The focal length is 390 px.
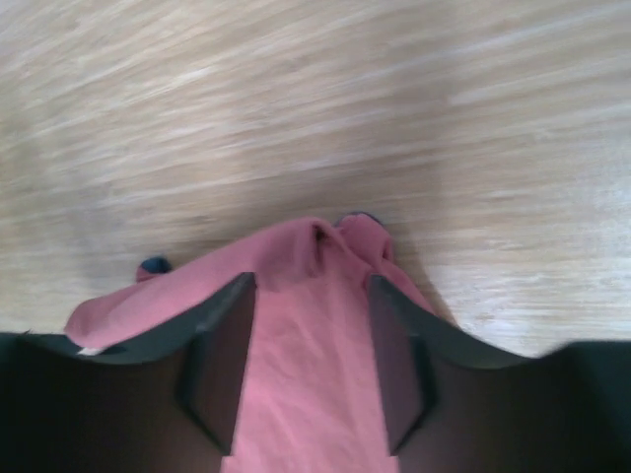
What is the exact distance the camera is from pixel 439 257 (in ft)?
0.620

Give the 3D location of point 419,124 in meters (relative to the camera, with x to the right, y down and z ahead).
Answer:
(0.047, -0.051, 0.176)

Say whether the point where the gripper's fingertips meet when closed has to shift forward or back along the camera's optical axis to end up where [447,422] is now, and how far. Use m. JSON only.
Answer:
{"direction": "back", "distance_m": 0.089}

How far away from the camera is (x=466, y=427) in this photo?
0.057 meters

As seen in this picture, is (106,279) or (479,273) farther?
(106,279)

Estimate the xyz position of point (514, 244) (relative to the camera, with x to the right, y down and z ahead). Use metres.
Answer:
(0.088, 0.004, 0.172)

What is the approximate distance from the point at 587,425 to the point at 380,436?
185 millimetres

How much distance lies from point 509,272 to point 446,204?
0.139ft

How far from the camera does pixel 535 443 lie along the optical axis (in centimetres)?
4.1

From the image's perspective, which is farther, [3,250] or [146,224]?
[3,250]

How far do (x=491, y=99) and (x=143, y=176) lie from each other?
0.718 ft

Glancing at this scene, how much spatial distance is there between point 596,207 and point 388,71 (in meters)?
0.104

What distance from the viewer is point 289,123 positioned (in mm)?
204

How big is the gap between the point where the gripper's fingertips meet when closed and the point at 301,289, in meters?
0.042

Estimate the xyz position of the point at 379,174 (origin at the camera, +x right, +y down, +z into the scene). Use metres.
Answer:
(0.031, -0.030, 0.191)

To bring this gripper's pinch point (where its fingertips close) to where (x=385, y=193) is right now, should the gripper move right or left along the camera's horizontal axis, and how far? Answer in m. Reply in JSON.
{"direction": "right", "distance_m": 0.037}

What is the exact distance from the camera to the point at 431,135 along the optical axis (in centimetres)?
17.5

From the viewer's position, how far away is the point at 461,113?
6.56 inches

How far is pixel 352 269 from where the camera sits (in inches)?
7.11

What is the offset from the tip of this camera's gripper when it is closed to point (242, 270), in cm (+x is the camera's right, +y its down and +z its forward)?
(-3.4, -0.1, 4.0)

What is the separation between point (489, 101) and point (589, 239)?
0.233 ft

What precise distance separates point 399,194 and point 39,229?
0.325 meters

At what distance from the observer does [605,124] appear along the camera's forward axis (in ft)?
0.478

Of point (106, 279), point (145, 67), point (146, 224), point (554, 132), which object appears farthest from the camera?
point (106, 279)

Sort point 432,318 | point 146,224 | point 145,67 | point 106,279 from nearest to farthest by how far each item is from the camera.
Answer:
point 432,318, point 145,67, point 146,224, point 106,279

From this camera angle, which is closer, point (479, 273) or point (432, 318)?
point (432, 318)

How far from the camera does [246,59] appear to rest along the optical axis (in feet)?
0.671
